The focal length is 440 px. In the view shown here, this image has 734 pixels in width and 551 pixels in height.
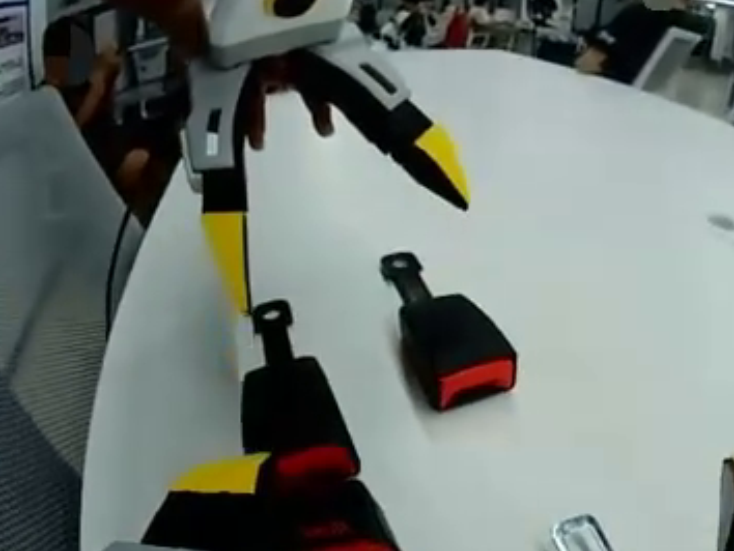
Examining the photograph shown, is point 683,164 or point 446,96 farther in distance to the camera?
point 446,96

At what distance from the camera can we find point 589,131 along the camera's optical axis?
2.170ft

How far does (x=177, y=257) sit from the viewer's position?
0.40 m

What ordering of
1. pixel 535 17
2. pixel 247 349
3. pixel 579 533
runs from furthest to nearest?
pixel 535 17
pixel 247 349
pixel 579 533

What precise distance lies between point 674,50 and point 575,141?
3.568 feet

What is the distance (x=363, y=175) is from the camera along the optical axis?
527 millimetres

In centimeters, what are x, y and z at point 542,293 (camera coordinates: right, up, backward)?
(12.8, -1.3, -30.4)

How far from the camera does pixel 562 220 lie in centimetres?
39.5

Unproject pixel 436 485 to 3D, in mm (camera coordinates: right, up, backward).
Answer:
(28, -100, -190)

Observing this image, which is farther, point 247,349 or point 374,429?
point 247,349

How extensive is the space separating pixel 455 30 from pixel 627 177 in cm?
483.2

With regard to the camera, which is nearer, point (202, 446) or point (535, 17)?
point (202, 446)

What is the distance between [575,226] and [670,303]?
0.13m

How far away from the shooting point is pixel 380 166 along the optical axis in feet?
1.79

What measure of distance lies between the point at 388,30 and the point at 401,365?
198.90 inches

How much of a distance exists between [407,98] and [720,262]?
327 mm

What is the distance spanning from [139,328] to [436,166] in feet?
0.83

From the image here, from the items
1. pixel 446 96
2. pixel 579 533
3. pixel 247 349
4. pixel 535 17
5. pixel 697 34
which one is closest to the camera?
pixel 579 533

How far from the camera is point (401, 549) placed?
16.5 centimetres

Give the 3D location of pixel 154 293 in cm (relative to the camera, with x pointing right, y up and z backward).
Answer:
(-18.8, -1.5, -35.1)

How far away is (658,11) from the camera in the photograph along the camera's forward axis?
108.0cm

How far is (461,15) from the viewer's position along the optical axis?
439.5 cm

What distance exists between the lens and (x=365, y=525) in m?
0.15
